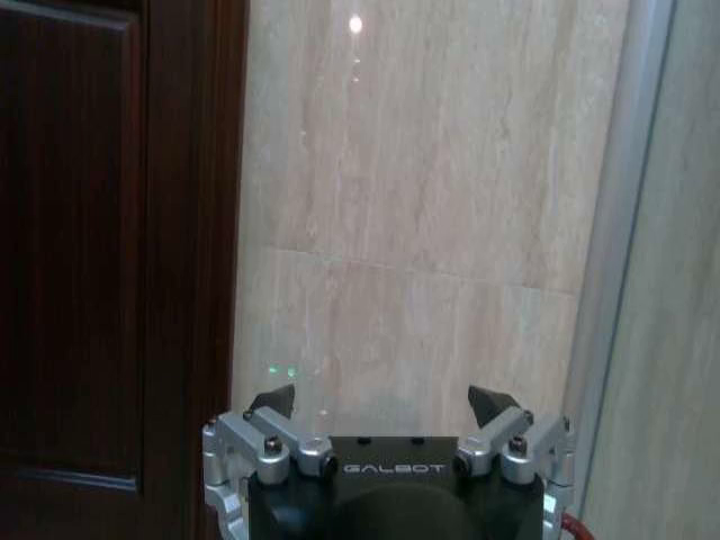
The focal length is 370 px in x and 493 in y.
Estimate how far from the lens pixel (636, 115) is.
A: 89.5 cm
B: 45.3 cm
B

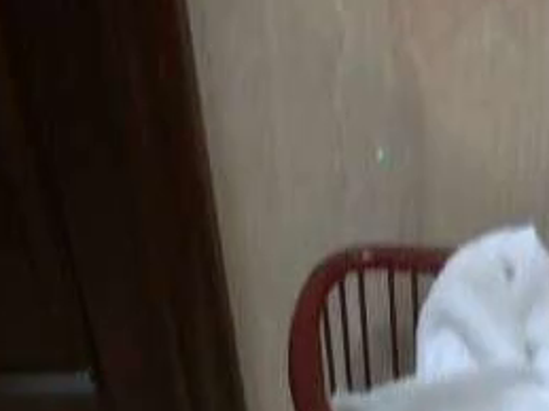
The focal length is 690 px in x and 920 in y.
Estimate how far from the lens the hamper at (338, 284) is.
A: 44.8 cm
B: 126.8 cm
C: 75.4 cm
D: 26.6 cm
A

